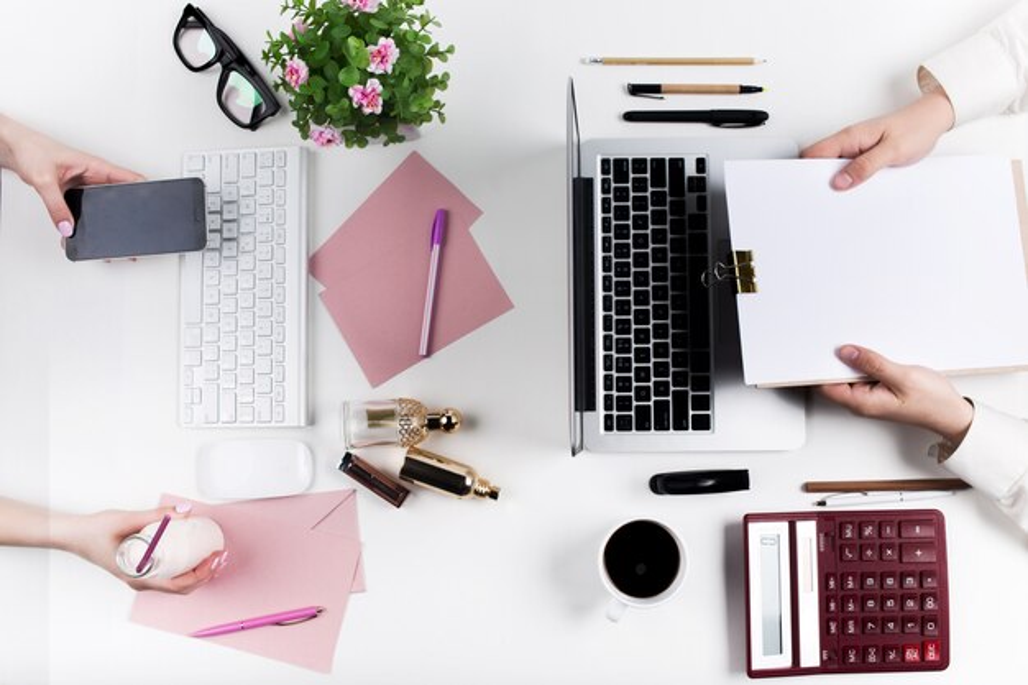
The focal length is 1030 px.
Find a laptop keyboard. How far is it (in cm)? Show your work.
Pixel: (656, 294)
Edge pixels: (652, 160), (659, 432)
Apparent size = √((659 - 652)² + (432 - 160)²) = 272 px
Real size ≈ 26.0 cm
Distance = focal length · real size / apparent size = 1030 · 26.0 / 272 = 98.5 cm
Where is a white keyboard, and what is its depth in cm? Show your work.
Pixel: (245, 293)
Edge pixels: (238, 424), (255, 151)
Apparent size = √((255 - 238)² + (424 - 151)²) = 274 px
Real size ≈ 27.4 cm
Distance = focal length · real size / apparent size = 1030 · 27.4 / 274 = 103.0 cm
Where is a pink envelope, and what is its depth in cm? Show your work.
Pixel: (271, 577)
Edge pixels: (133, 621), (357, 536)
Apparent size = √((357 - 133)² + (621 - 536)²) = 240 px
Real size ≈ 23.8 cm
Distance = focal length · real size / apparent size = 1030 · 23.8 / 240 = 102.1 cm
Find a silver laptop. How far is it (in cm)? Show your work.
Pixel: (662, 301)
Edge pixels: (570, 81), (688, 449)
Apparent size = √((688 - 570)² + (449 - 81)²) = 386 px
Real size ≈ 36.9 cm
Distance = focal length · real size / apparent size = 1030 · 36.9 / 386 = 98.5 cm
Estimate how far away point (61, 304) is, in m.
1.055
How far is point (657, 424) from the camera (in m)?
0.980
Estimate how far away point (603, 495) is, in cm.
101.3
